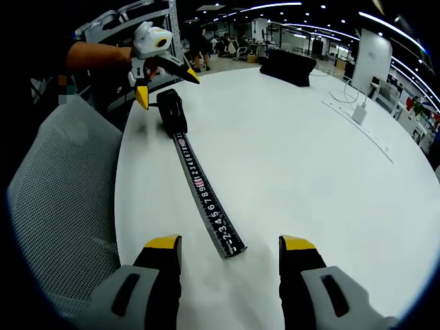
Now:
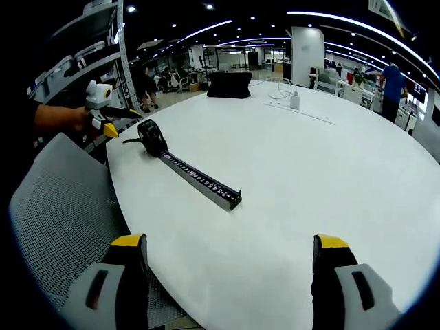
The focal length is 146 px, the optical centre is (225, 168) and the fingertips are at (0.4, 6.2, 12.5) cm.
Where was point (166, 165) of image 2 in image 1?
[175, 150]
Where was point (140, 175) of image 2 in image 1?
[148, 153]
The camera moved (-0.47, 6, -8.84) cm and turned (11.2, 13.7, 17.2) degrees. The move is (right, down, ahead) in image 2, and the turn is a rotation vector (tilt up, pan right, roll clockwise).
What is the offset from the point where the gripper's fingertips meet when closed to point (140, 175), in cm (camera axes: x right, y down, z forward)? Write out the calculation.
Match in image 1: (148, 153)
Lens distortion: significant, but it mostly cancels in the depth
With the camera's turn undone = (148, 153) rotated by (-11.2, -13.7, -17.2) degrees = (98, 215)
Shift in x = 98 - 140 = -42 px
Pixels from centre = 98 - 225 = -127 px
Depth = (focal length · move right - pixels from centre · move ahead) / shift = (146 · (-0.47) - (-127) · (-8.84)) / (-42) = (-68.62 - 1122.68) / (-42) = -1191.3 / (-42) = 28.4 cm
Right of the camera ≈ -18.9 cm
Down from the camera ≈ 1.5 cm
Offset = (right, down, depth) - fingertips = (-18.9, 1.5, 28.4) - (0.4, 6.2, 12.5) = (-19.3, -4.7, 15.9) cm
Would closing now pinch that exact spot? no
